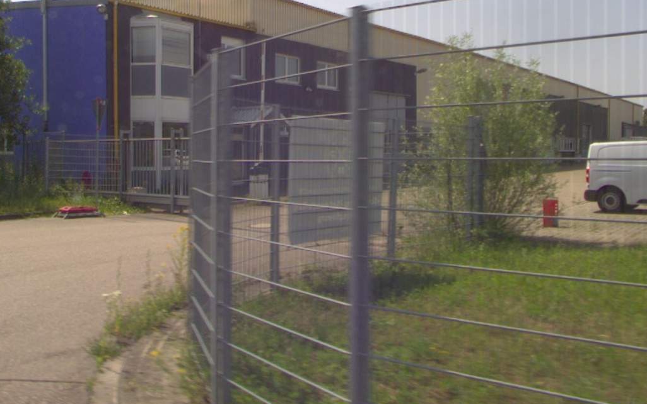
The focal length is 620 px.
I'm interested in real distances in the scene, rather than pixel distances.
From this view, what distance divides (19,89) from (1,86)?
574mm

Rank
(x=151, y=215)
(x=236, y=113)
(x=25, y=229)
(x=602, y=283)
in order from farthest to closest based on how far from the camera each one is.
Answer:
(x=151, y=215)
(x=25, y=229)
(x=602, y=283)
(x=236, y=113)

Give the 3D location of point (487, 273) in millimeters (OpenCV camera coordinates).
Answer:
(2227, 933, 8833)

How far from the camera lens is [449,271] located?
28.7 feet

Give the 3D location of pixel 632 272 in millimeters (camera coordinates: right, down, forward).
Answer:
(4061, 877, 8680)

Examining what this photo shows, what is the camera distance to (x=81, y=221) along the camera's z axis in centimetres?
1424

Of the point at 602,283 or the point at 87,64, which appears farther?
the point at 87,64

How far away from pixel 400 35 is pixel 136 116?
67.0 feet

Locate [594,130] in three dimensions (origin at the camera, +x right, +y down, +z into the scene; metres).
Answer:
(31.59, -8.23, 75.59)

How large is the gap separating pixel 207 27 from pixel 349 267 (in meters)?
17.9

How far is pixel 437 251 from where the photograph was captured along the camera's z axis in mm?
9898

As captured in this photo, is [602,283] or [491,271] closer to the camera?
[602,283]

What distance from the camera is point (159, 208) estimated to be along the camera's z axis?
59.5 ft

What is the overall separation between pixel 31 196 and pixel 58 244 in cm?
827

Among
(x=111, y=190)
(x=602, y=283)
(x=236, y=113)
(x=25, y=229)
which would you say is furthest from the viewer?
(x=111, y=190)

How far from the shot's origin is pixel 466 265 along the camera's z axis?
353 inches

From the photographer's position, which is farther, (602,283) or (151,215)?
(151,215)

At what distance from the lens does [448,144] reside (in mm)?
11164

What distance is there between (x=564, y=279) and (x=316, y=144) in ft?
12.5

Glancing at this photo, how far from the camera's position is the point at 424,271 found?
879cm

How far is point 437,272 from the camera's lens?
8.86 metres

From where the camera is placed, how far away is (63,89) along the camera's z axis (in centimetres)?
2180

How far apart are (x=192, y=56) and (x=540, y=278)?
55.5ft
